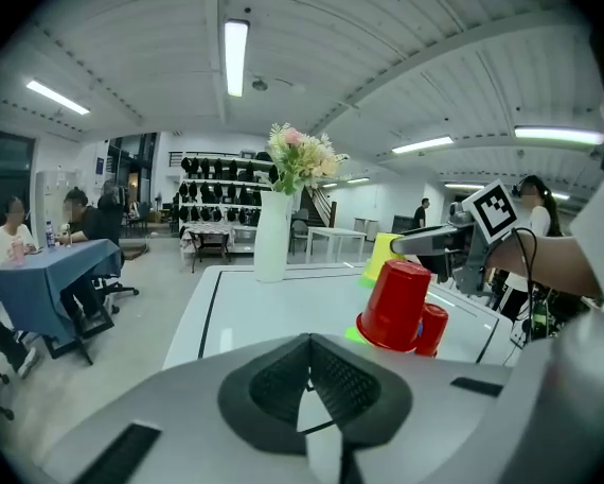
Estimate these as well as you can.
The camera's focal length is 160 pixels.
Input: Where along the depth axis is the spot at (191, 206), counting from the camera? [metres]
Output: 2.58 metres
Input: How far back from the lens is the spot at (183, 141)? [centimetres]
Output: 309 centimetres
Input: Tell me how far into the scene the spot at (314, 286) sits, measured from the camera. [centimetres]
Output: 43 centimetres
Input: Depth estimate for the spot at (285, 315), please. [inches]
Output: 11 inches
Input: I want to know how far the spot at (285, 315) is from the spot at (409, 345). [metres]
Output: 0.22 metres
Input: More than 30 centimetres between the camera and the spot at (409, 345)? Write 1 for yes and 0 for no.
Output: 0
